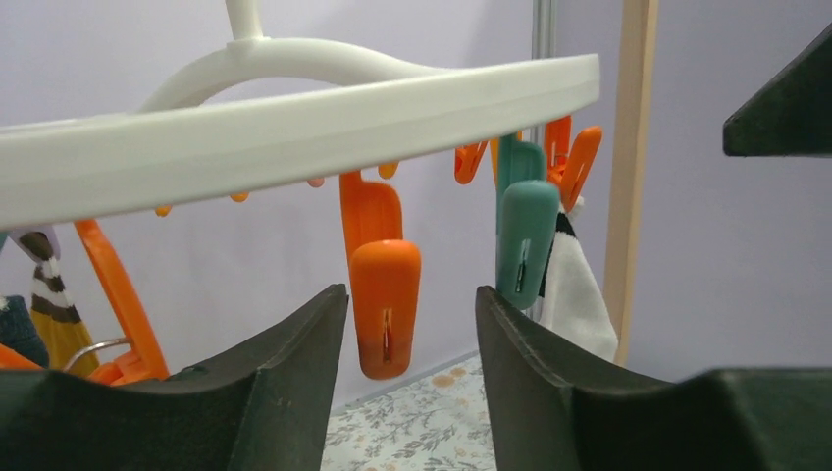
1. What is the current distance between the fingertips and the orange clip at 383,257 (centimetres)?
4.0 centimetres
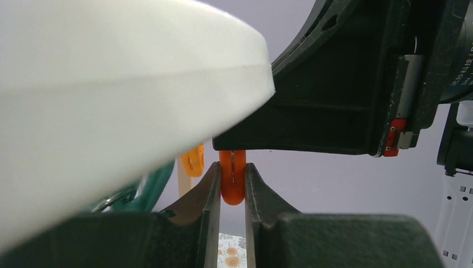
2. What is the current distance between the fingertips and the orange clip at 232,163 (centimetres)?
1.4 centimetres
